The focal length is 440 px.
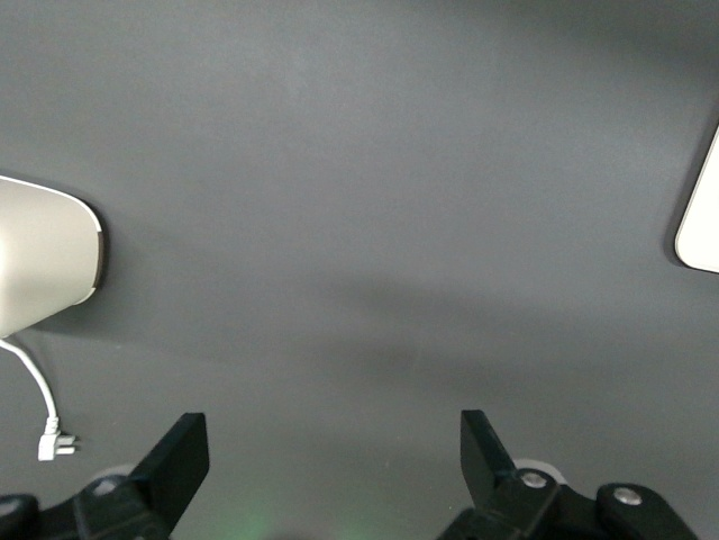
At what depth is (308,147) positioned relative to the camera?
49.6 cm

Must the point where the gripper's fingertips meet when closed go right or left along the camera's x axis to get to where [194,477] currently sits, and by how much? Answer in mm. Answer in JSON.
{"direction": "left", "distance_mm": 44}

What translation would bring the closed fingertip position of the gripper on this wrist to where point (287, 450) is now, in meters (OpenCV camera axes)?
(-0.094, 0.179, 0.433)

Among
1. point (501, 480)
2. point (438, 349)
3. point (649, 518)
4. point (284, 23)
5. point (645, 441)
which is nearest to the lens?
point (649, 518)

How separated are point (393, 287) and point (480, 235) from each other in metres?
0.122

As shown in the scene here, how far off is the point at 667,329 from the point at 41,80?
80.3cm

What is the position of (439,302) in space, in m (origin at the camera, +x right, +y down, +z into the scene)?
(0.096, 0.034, 0.544)

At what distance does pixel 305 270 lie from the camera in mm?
533

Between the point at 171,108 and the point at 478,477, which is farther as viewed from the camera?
the point at 171,108

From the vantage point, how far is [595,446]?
23.61 inches

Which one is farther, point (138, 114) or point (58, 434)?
point (58, 434)

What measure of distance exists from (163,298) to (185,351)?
7.4cm

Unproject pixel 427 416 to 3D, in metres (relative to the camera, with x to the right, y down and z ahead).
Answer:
(0.087, 0.191, 0.585)

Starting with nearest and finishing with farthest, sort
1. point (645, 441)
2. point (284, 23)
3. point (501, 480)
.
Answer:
point (501, 480), point (284, 23), point (645, 441)

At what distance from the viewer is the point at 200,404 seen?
578 millimetres

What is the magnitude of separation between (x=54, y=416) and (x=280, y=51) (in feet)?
1.799

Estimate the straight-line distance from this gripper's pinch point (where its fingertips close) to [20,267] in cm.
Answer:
37.5

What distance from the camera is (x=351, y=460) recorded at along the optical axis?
602mm

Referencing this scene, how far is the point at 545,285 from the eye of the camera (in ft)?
1.771

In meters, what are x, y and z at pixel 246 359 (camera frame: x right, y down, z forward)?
(-0.150, 0.109, 0.562)

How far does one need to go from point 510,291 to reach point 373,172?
22.4 centimetres

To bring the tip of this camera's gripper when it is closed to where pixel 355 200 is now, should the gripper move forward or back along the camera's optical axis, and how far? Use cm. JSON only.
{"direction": "forward", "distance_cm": 34.8}

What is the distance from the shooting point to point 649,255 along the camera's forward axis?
1.744 feet

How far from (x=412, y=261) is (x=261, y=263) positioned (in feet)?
0.605

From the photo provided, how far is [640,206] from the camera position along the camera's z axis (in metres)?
0.516

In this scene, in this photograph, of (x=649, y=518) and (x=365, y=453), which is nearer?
(x=649, y=518)

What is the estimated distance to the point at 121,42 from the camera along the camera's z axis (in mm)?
466
